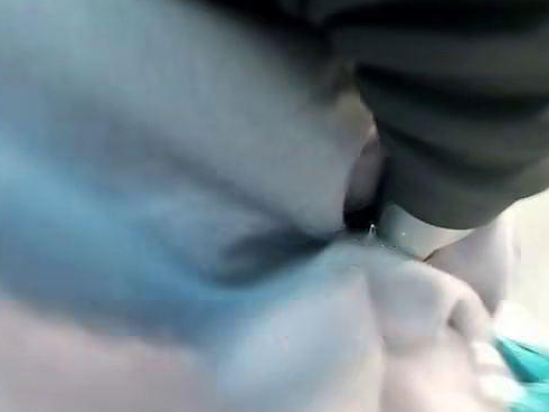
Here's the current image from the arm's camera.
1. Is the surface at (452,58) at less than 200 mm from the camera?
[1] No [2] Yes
2
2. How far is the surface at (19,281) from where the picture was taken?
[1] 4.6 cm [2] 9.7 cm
2
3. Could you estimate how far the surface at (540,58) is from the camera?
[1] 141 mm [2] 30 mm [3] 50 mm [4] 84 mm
4
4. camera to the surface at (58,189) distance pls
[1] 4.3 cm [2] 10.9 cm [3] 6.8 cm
2
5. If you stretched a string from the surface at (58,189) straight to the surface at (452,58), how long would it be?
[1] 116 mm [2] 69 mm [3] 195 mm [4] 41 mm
1
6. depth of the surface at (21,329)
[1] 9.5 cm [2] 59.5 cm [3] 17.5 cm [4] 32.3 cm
1
